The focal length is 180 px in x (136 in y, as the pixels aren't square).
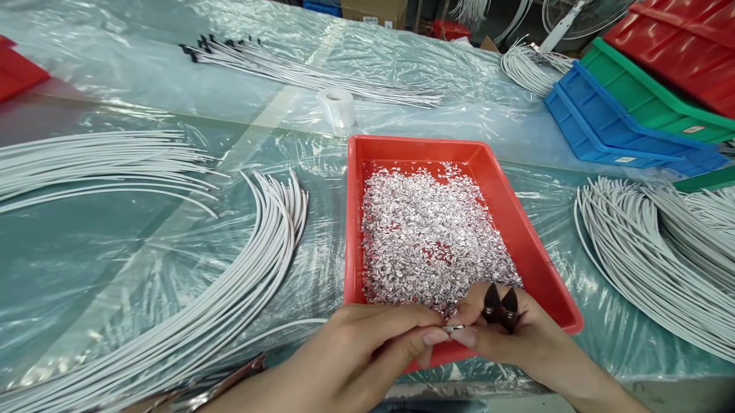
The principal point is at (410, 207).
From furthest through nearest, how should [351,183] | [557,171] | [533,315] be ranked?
[557,171], [351,183], [533,315]

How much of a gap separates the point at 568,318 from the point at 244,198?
45.9 centimetres

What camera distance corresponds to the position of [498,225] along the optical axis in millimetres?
304

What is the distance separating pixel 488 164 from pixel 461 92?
391 millimetres

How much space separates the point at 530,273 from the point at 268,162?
46.4 centimetres

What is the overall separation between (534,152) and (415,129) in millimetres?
299

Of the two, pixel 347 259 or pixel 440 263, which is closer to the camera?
pixel 347 259

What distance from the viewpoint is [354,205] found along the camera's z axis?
21.8cm

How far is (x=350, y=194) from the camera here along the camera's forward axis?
0.227 m

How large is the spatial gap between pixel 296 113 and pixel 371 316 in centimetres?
48.1

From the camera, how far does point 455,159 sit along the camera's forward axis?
1.208 feet

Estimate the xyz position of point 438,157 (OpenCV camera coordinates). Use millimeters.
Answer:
(56, -134, 362)

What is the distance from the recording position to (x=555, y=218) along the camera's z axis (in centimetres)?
33.7

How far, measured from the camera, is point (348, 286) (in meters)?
0.176

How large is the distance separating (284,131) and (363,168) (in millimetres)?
182

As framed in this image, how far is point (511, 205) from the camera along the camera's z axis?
27.7 centimetres

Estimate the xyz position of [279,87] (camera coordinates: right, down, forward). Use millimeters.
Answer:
(-293, -358, 402)

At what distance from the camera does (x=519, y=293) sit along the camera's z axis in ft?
0.469

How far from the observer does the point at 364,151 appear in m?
0.313

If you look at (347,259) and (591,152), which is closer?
(347,259)

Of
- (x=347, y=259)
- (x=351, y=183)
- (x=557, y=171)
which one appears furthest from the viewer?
(x=557, y=171)

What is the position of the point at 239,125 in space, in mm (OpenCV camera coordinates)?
(-314, -199, 328)

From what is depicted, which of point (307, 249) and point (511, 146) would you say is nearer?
point (307, 249)
